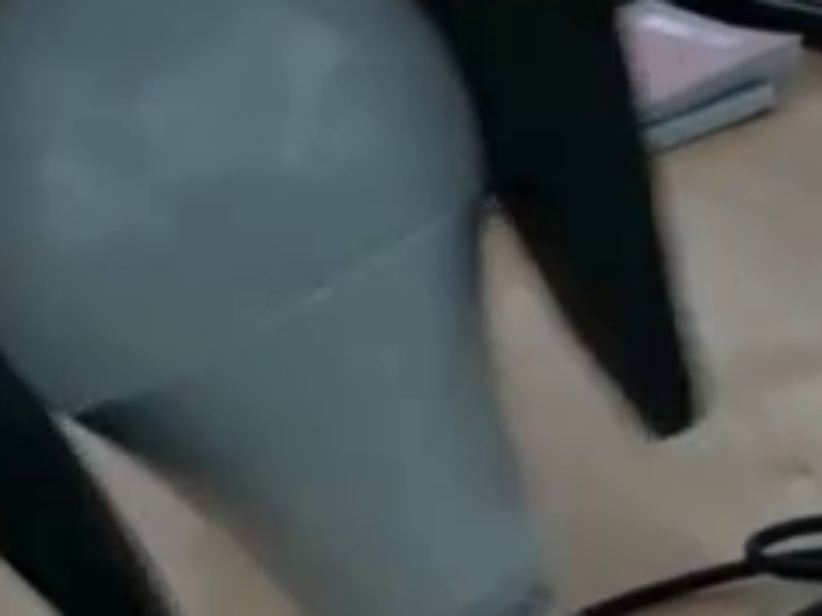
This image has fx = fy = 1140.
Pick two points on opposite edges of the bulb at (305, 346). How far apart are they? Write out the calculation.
True size ~ 4.3 cm
Edges: (51, 399), (480, 311)
Apparent size = sqrt((480 - 51)**2 + (399 - 311)**2) = 438 px
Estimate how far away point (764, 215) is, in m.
0.455
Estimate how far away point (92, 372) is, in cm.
10.7
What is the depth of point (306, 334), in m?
0.104
